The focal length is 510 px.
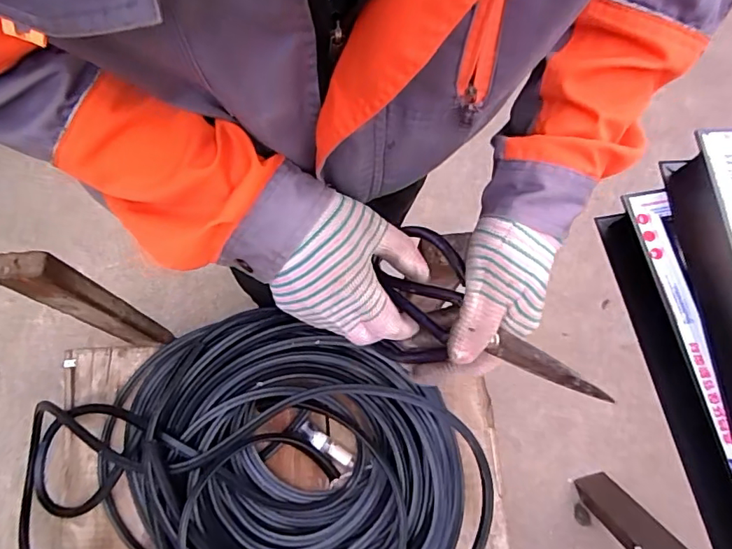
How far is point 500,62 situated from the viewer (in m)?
0.28

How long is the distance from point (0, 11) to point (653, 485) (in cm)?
139.4

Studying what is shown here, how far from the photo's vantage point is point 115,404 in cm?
100.2

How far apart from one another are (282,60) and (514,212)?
0.19 metres

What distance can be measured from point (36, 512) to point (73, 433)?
0.25 metres

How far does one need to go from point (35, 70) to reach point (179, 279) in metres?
1.10

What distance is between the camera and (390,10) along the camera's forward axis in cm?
21.6

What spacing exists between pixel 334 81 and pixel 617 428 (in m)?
1.28

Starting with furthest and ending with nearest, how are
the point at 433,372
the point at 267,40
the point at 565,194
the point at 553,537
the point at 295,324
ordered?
1. the point at 553,537
2. the point at 295,324
3. the point at 433,372
4. the point at 565,194
5. the point at 267,40

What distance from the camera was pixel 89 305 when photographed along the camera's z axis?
72.0 centimetres

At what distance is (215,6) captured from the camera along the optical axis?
8.91 inches

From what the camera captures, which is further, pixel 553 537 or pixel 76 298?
pixel 553 537

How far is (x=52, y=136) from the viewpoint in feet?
1.00

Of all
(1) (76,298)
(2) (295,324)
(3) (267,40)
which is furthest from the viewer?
(2) (295,324)

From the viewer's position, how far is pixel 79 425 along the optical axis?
976 millimetres

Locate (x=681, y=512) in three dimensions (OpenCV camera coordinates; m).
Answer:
(0.657, 0.498, 1.123)

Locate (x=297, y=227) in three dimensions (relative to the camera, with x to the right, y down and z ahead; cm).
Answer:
(-4.9, -3.3, 35.1)

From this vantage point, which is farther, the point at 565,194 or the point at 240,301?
the point at 240,301

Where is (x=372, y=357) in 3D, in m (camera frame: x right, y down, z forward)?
(0.009, 0.151, 0.935)

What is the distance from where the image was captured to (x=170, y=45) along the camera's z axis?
239 mm

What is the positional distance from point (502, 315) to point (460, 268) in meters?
0.05

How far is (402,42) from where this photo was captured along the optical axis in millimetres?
230

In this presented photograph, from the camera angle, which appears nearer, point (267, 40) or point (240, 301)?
point (267, 40)
